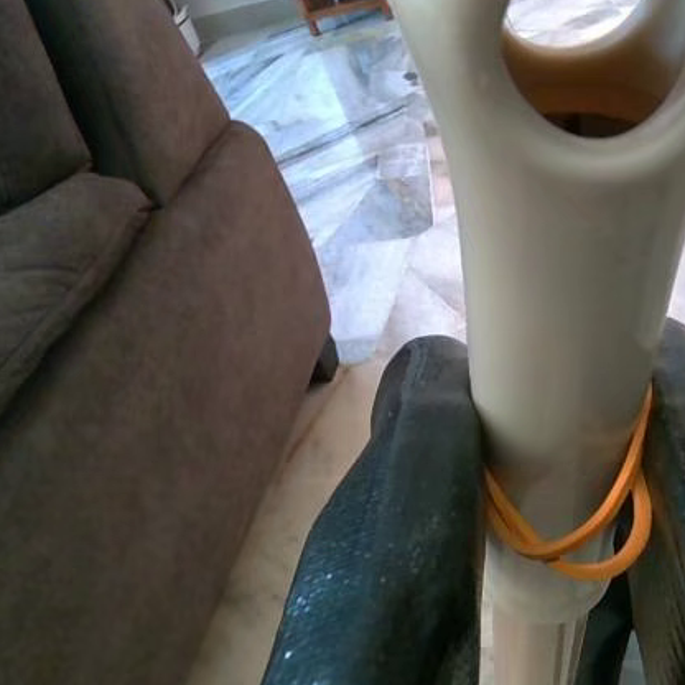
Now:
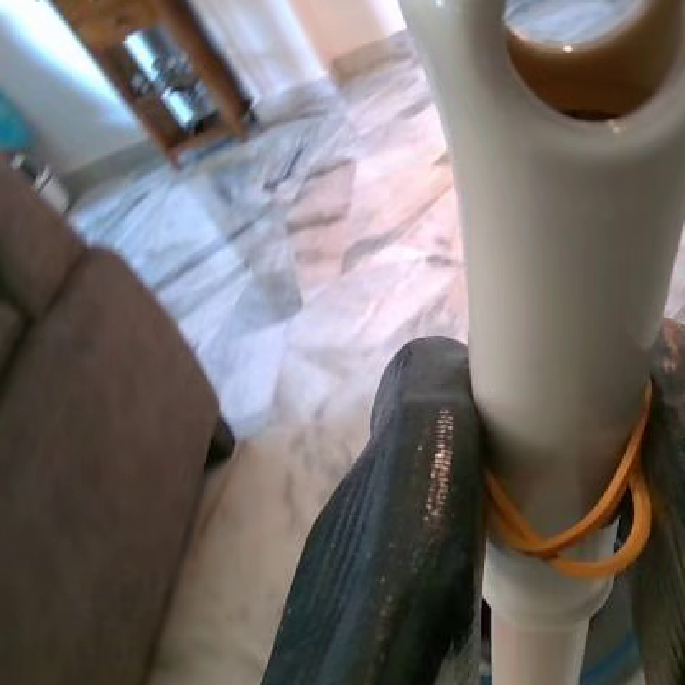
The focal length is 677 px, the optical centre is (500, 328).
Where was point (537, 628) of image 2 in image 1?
on the gripper
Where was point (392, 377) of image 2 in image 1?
on the gripper
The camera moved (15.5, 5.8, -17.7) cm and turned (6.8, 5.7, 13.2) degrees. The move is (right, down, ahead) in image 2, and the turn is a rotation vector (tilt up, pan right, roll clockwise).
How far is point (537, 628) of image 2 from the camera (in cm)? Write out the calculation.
In image 1: it moves with the camera, so can't triangulate
Depth by eye: about 10.5 cm
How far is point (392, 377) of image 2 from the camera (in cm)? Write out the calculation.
In image 1: it moves with the camera, so can't triangulate
Depth by eye: about 9.1 cm
